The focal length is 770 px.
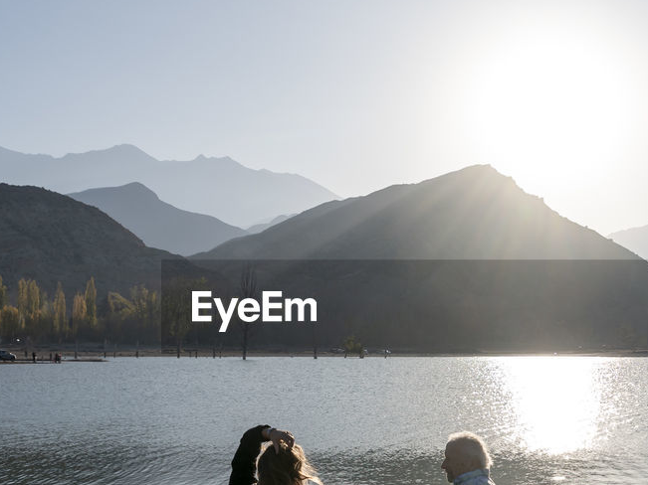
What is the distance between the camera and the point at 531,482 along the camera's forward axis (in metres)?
20.5

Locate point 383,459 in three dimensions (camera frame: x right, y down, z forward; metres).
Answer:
(1.93, 7.02, 24.06)

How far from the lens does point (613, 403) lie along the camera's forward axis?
47931 mm

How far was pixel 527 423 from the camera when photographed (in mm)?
36522

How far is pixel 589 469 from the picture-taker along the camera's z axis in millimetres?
22891

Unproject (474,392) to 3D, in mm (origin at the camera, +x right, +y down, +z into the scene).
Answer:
(11108, 11132, 55404)

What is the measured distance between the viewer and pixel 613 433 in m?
32.7

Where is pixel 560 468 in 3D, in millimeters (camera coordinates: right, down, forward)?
(7363, 7057, 23033)

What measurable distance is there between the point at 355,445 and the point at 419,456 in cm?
322

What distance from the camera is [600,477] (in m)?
21.4

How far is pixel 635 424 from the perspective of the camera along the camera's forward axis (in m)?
35.9

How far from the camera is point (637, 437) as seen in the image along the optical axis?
31.1 metres

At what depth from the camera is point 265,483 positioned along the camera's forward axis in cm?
605

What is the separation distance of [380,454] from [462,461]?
780 inches
